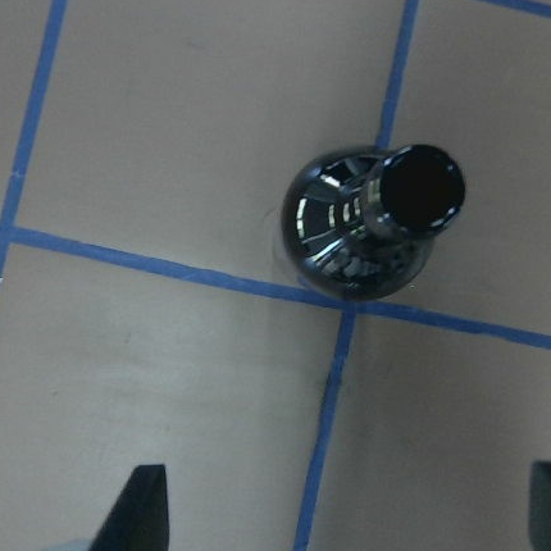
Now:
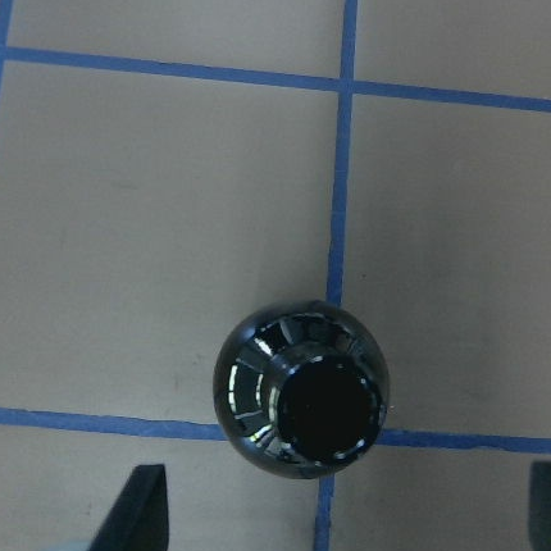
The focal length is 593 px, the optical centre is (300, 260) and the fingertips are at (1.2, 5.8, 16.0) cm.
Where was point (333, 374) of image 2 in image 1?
[427, 162]
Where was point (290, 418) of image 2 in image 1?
[386, 197]
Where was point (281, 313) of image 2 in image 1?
[345, 154]
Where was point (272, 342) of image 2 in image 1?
[339, 177]
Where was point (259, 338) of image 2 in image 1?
[326, 175]
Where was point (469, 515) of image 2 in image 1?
[465, 391]
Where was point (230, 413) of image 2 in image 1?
[296, 238]
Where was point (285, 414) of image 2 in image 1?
[385, 193]
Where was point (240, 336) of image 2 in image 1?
[306, 176]
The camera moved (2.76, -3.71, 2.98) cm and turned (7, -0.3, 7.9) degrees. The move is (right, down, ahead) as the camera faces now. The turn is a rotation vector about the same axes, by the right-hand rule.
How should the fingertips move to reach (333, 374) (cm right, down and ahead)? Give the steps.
Match in image 1: (427, 162)
Lens distortion: small
With the camera's turn undone = (427, 162) rotated by (-7, 0.3, -7.9) degrees = (419, 219)
Disparity in y = 219 − 374 = -155 px
Pixels from centre = 219 − 260 = -41 px
Depth = (focal length × move down − pixels from centre × move ahead) / disparity = (593 × (-3.71) − (-41) × 2.98) / (-155) = (-2200.03 − (-122.18)) / (-155) = -2077.85 / (-155) = 13.4 cm
Right of the camera = (x − centre x) × depth / focal length = (333 − 300) × 13.4 / 593 = 0.7 cm
Down from the camera = (y − centre y) × depth / focal length = (374 − 260) × 13.4 / 593 = 2.6 cm
From the fingertips = (right, down, depth) − fingertips = (0.7, 2.6, 13.4) − (1.2, 5.8, 16.0) = (-0.5, -3.2, -2.6) cm
Would the fingertips close on that exact spot? no
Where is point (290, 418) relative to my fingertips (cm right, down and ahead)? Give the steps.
Match in image 1: (386, 197)
Lens distortion: small
With the camera's turn undone = (386, 197) rotated by (-7, 0.3, -7.9) degrees = (384, 258)
Disparity in y = 258 − 418 = -160 px
Pixels from centre = 258 − 260 = -2 px
Depth = (focal length × move down − pixels from centre × move ahead) / disparity = (593 × (-3.71) − (-2) × 2.98) / (-160) = (-2200.03 − (-5.96)) / (-160) = -2194.07 / (-160) = 13.7 cm
Right of the camera = (x − centre x) × depth / focal length = (290 − 300) × 13.7 / 593 = -0.2 cm
Down from the camera = (y − centre y) × depth / focal length = (418 − 260) × 13.7 / 593 = 3.7 cm
From the fingertips = (right, down, depth) − fingertips = (-0.2, 3.7, 13.7) − (1.2, 5.8, 16.0) = (-1.4, -2.1, -2.3) cm
Would the fingertips close on that exact spot? no
